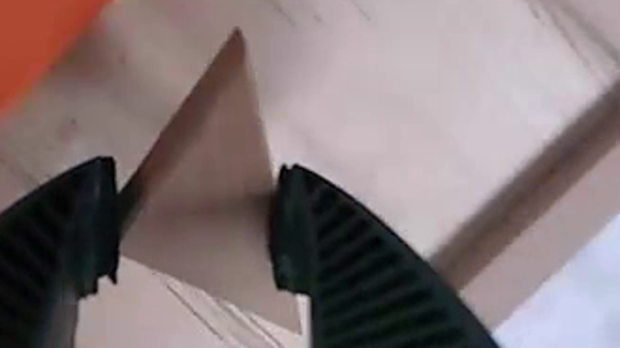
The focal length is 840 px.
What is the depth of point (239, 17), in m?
0.139
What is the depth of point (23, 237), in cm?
10.4
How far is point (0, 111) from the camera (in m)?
0.137
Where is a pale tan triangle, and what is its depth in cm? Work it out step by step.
Pixel: (200, 194)
Edge pixels: (131, 206), (273, 180)
Span in the image = sqrt((273 - 131)**2 + (206 - 180)**2) = 144 px
Actual span ~ 2.0 cm
Distance = focal length * actual span / span in the image = 840 * 2.0 / 144 = 11.7 cm
